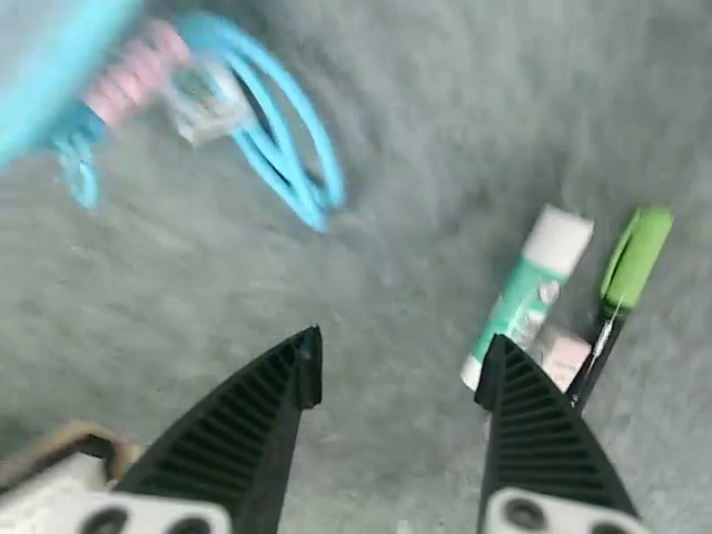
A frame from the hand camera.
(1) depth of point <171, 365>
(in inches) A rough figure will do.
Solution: 9 in from the camera.
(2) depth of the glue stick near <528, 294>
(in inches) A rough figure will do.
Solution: 8 in from the camera.
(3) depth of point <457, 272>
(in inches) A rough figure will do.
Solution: 8 in from the camera.
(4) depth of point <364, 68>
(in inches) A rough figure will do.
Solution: 7 in from the camera.
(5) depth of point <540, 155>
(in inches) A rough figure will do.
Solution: 8 in from the camera.
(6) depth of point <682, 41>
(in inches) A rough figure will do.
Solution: 8 in from the camera.
